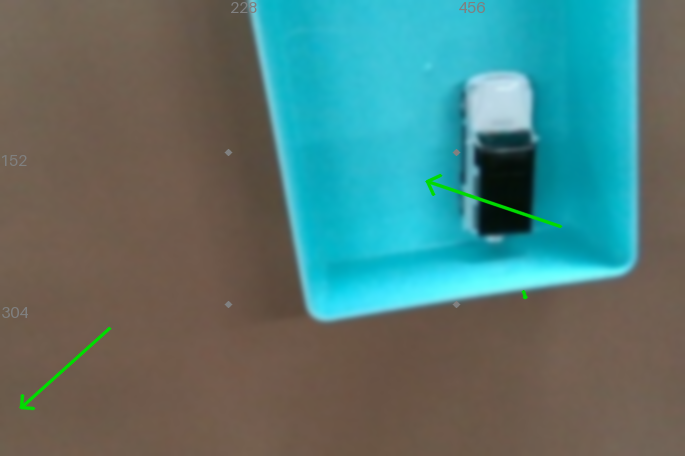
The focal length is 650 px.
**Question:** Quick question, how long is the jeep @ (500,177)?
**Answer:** 0.130 metres

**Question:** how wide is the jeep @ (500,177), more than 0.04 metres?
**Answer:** Yes

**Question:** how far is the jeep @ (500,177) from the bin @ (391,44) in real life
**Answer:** 0.137 metres

